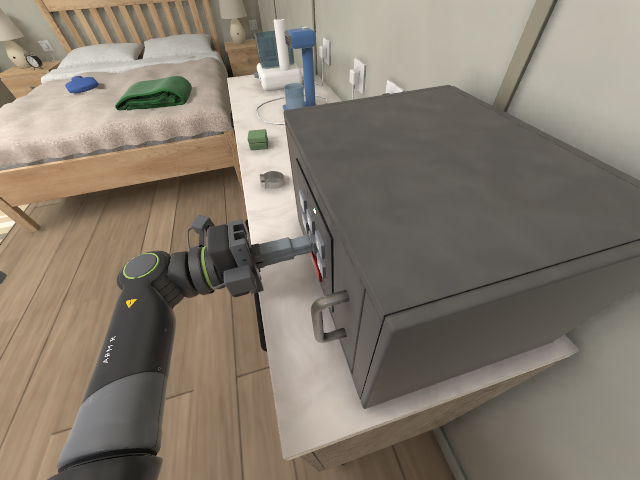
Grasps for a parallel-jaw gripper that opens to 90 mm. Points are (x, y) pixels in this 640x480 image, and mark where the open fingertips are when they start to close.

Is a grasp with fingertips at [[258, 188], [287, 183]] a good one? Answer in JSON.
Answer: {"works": true}

